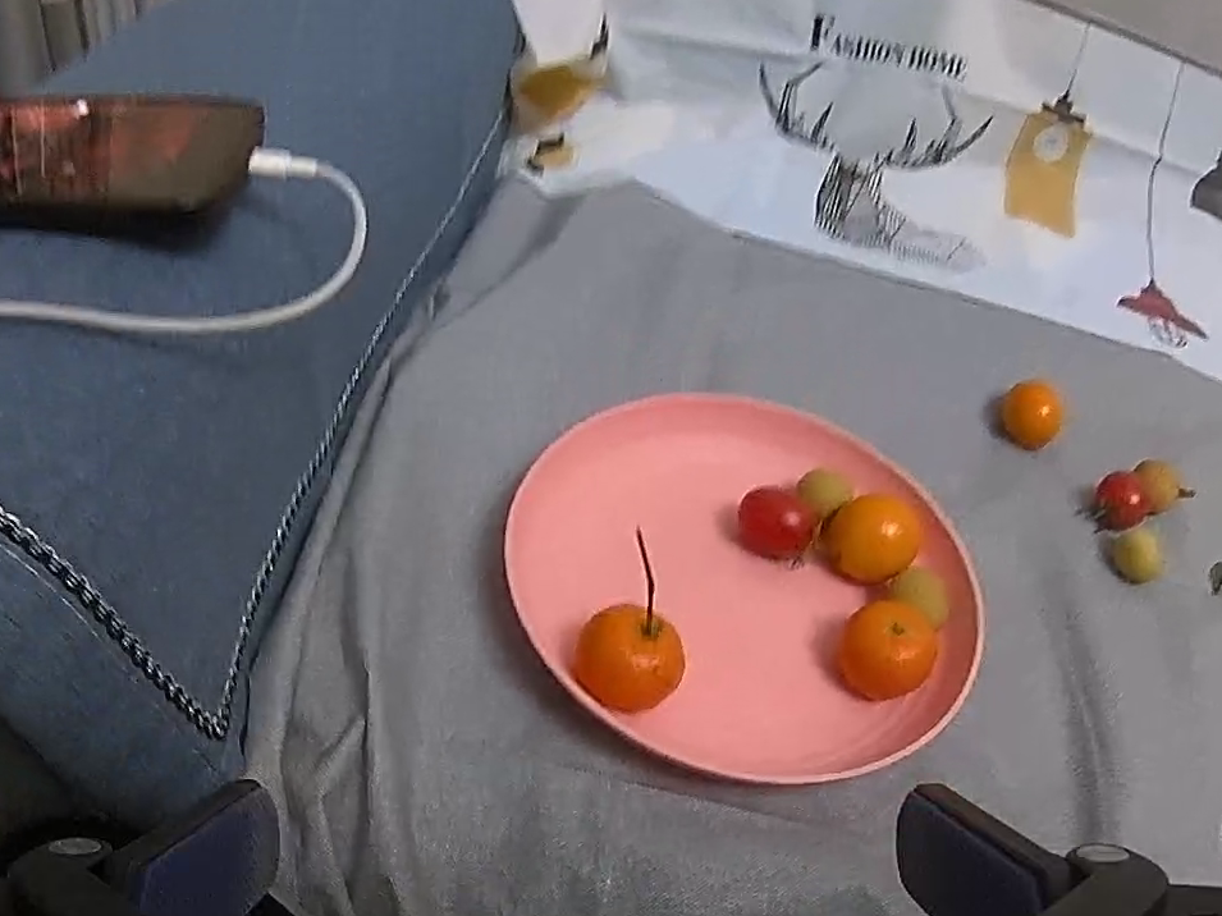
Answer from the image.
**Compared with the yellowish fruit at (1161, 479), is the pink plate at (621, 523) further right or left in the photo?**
left

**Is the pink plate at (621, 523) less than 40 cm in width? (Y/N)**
Y.

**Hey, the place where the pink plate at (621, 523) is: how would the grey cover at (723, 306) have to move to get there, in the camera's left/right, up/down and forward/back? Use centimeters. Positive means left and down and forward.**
[+6.2, +13.0, -12.4]

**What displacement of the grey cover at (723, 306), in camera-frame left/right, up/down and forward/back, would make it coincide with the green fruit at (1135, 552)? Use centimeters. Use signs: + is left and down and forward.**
[-19.7, +14.1, -10.4]

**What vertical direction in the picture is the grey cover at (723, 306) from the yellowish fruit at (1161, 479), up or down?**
up

